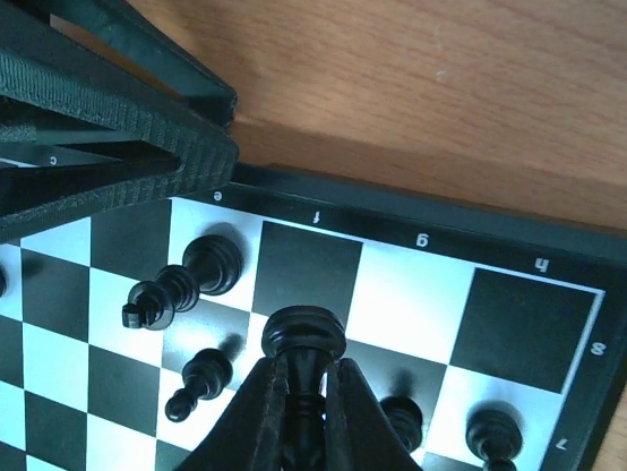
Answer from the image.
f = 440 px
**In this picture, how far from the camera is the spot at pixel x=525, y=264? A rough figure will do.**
Its depth is about 0.12 meters.

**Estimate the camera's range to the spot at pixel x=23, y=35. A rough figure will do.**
Looks like 0.08 meters.

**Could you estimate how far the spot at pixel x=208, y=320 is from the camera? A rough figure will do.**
It's 0.15 meters away.

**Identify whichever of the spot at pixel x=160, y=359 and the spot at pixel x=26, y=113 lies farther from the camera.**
I think the spot at pixel x=160, y=359.

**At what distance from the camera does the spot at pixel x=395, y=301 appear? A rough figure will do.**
I'd say 0.13 meters.

